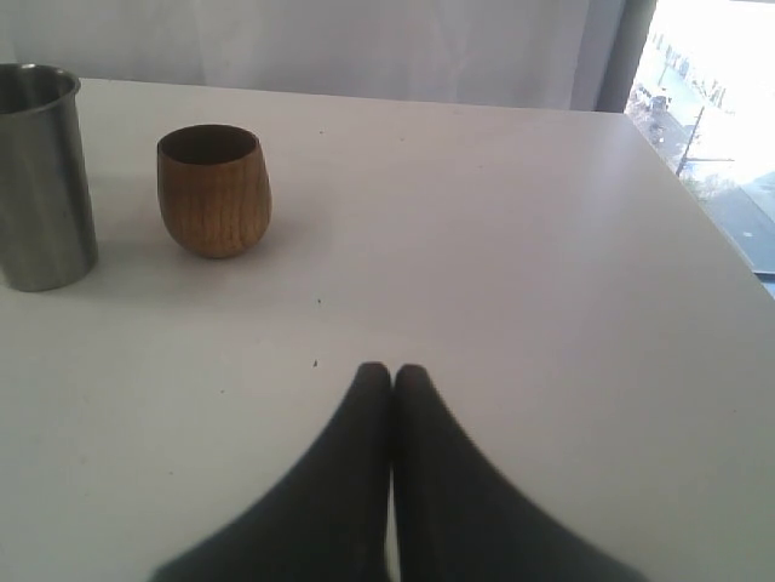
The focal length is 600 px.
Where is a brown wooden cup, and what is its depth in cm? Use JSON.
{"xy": [212, 190], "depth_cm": 41.7}
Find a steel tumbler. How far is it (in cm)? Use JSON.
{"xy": [42, 176], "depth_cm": 36.2}
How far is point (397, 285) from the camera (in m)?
0.440
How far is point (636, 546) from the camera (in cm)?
28.6
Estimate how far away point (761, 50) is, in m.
1.813
